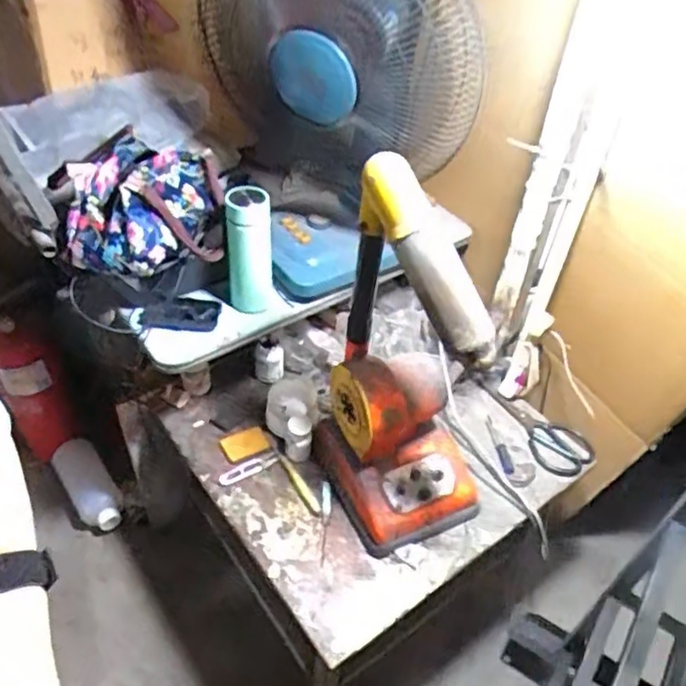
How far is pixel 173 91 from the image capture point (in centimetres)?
107.1

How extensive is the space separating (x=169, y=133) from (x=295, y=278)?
0.329 meters

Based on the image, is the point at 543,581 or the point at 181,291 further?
the point at 543,581

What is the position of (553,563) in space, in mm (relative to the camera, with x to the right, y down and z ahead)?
(451, 473, 1347)

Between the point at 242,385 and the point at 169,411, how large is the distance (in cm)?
13.8

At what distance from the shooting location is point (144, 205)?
0.848 meters

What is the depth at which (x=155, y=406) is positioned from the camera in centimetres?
109.2

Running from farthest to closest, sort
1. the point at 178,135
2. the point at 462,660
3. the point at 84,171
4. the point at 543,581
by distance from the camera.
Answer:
the point at 543,581, the point at 462,660, the point at 178,135, the point at 84,171

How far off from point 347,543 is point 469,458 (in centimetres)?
24.7

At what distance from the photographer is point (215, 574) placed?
127.5 centimetres

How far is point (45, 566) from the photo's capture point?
35.8cm

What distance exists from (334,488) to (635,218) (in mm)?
626

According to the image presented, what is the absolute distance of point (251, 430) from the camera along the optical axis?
104.7cm

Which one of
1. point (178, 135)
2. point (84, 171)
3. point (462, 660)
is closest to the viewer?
point (84, 171)

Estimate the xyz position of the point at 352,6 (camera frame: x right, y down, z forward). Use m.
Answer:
(0.013, -0.439, 0.819)

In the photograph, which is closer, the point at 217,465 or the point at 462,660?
the point at 217,465

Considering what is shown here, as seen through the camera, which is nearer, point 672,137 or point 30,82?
point 672,137

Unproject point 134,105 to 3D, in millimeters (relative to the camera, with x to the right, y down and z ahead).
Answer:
(-346, -393, 1041)

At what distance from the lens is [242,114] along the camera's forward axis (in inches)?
39.49

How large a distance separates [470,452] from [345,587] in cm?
30.3

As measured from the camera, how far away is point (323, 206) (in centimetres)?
114.1

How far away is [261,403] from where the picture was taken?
3.683 ft

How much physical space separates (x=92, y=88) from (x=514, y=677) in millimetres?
1276
